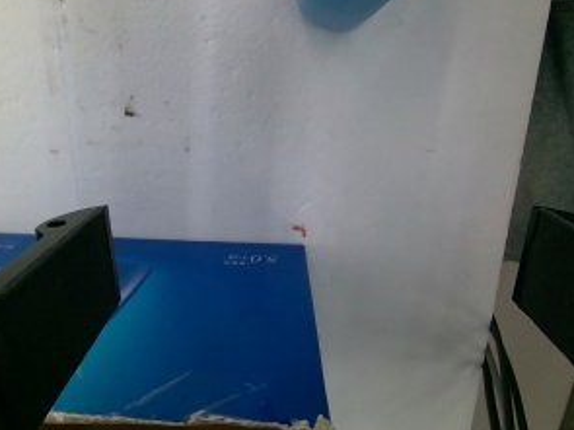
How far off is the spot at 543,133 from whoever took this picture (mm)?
Its depth is about 346 millimetres.
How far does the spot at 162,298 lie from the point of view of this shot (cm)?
I'd estimate 21 centimetres.
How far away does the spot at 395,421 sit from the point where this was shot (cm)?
Estimated at 34 centimetres.
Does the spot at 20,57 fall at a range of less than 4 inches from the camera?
no
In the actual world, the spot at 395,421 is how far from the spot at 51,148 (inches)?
~13 inches
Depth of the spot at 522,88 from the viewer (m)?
Somewhere near 0.27 metres.
